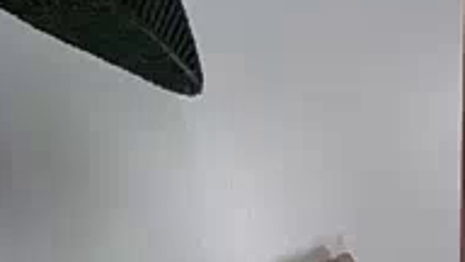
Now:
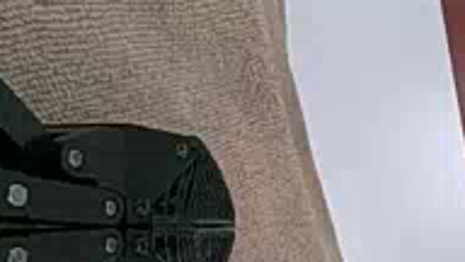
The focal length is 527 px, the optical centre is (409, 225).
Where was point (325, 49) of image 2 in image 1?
[361, 70]
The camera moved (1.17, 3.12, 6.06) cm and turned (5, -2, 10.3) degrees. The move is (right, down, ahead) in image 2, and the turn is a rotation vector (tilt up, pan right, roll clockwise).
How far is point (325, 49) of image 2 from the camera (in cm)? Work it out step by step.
Same point in image 1: (361, 70)
Lens distortion: small
Without the rotation = (361, 70) rotated by (-5, 2, -10.3) degrees = (358, 128)
Shift in y = 128 - 49 = 79 px
Pixels from centre = 128 - 225 = -97 px
Depth = (focal length · move down - pixels from centre · move ahead) / shift = (527 · 3.12 - (-97) · 6.06) / 79 = (1644.24 - (-587.82)) / 79 = 2232.06 / 79 = 28.3 cm
